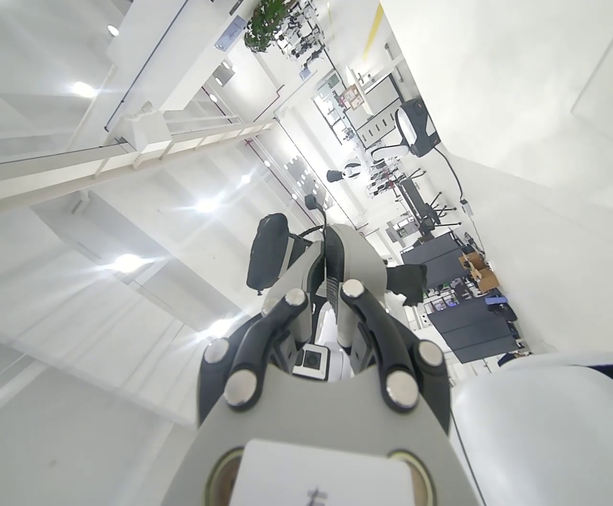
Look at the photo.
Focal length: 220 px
What distance separates the spot at (323, 131) from the camera, in feet?
=> about 22.5 feet
How far from the camera would you say the spot at (119, 378) is, in feet?
=> about 12.1 feet
Which is nearer to us in this shot, the spot at (489, 83) or the spot at (395, 385)?
=> the spot at (395, 385)
What is the distance between the camera and the spot at (78, 40), in feet?
=> about 12.6 feet
Distance of the spot at (395, 385) relative to the spot at (489, 83), in feet?
=> about 1.3 feet
Please tell me the depth of the spot at (82, 203) as seen from the camera. (Unit: feet)
=> about 13.3 feet
i need the depth for the spot at (148, 393)
(Unit: feet)
=> about 12.7 feet
Judging from the image, how far is the spot at (148, 393) from the spot at (82, 203), in feet?
=> about 12.3 feet
